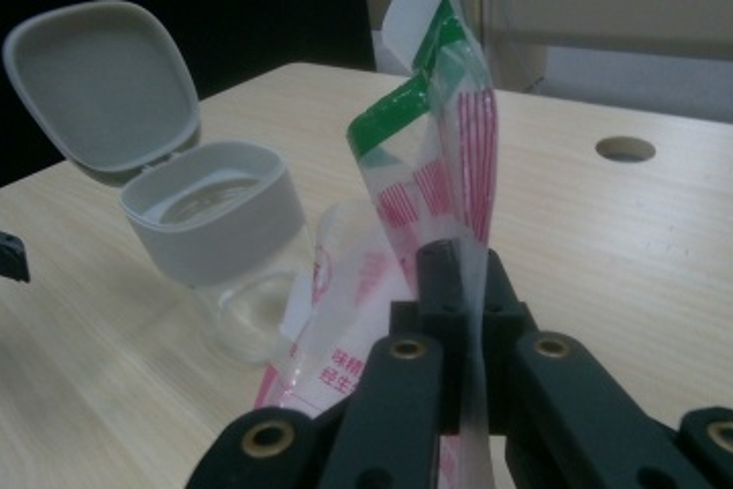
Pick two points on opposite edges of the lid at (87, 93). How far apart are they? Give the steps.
True size ≈ 7.5 cm
Opposite edges: (40, 121), (174, 44)
Size in pixels = √((174 − 40)² + (121 − 44)²) = 155 px
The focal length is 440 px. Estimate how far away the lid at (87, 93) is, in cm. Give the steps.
Depth = focal length × true size / size in pixels = 440 × 7.5 / 155 = 21.3 cm
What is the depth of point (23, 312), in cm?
31.9
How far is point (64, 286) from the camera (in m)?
0.337
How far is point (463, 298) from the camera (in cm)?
8.6
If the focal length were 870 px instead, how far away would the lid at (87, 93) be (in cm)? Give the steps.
Depth = focal length × true size / size in pixels = 870 × 7.5 / 155 = 42.1 cm
